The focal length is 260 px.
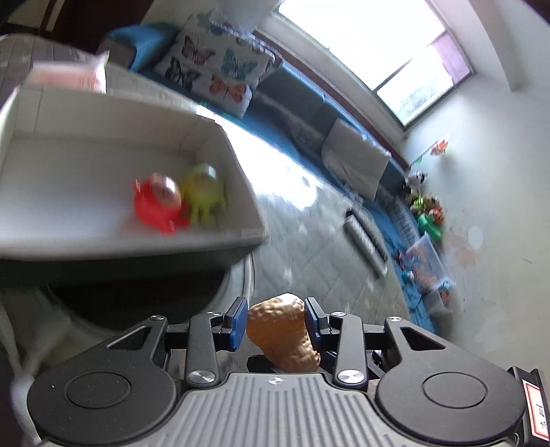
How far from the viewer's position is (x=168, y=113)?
0.261 m

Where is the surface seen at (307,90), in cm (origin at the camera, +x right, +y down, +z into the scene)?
(19.8, -104.1, 156.8)

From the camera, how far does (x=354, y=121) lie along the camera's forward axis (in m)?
1.886

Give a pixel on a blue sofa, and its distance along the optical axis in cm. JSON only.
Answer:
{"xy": [296, 103], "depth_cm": 163.0}

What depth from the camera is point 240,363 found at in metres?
0.227

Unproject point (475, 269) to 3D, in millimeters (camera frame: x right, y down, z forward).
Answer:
(1515, 252, 1502)

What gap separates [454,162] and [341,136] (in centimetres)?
121.3

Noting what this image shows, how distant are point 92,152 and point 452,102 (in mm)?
3177

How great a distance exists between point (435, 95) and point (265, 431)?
3342 millimetres

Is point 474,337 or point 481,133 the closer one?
point 474,337

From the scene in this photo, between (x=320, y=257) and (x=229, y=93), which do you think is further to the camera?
(x=229, y=93)

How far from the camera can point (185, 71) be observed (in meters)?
1.086

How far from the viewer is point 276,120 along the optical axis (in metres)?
1.643

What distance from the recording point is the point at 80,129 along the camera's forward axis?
203mm

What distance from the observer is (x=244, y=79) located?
125.7cm

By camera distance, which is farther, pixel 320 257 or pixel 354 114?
pixel 354 114

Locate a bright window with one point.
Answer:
(371, 52)

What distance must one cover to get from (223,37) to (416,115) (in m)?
2.427

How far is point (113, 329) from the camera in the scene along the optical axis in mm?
165
